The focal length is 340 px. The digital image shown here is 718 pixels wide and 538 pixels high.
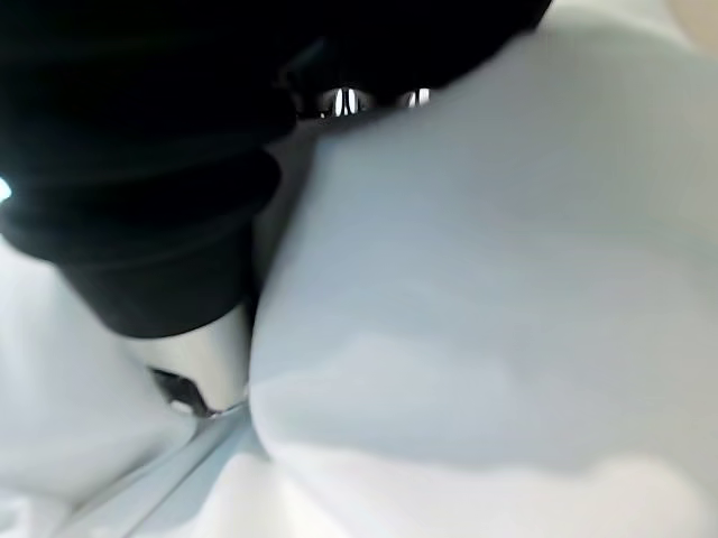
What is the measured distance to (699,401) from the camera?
0.317 ft

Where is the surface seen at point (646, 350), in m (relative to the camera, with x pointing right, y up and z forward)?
(0.088, -0.020, 0.100)

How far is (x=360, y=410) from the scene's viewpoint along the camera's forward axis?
0.302ft

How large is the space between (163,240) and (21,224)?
0.030 m

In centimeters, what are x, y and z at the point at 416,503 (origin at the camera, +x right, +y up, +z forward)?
(1.8, -5.9, 9.0)

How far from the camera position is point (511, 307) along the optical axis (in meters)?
0.093

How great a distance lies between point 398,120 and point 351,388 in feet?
0.235

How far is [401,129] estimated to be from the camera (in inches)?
3.43

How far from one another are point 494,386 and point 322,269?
2.04 inches

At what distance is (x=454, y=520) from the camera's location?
3.48 inches

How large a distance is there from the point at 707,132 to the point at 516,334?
103mm

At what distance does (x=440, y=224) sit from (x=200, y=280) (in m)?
0.064

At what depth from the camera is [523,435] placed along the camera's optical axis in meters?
0.082

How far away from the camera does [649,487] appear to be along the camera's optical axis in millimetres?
89

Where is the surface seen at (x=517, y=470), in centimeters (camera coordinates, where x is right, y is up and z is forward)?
(4.1, -4.6, 8.3)

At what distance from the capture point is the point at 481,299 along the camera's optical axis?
0.282 feet

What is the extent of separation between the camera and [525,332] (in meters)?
0.084

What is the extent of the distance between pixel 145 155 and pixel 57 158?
1.4 centimetres
